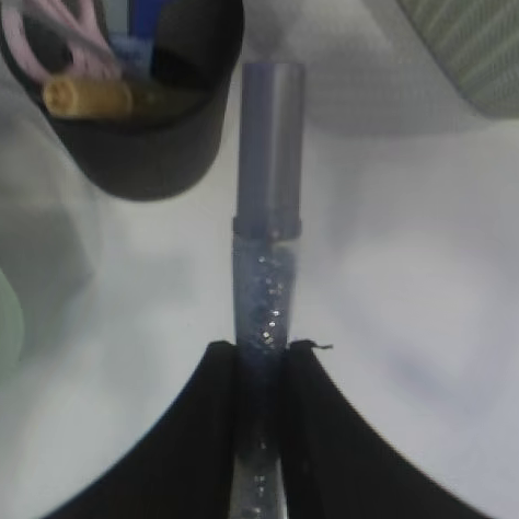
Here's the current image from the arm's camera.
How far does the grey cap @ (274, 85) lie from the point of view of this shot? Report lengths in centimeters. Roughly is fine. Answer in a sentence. The range from the camera to the grey cap @ (274, 85) is 10cm.
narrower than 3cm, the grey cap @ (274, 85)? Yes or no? yes
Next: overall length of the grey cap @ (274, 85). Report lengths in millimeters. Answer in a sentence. Physically, the grey cap @ (274, 85) is about 32mm in length.
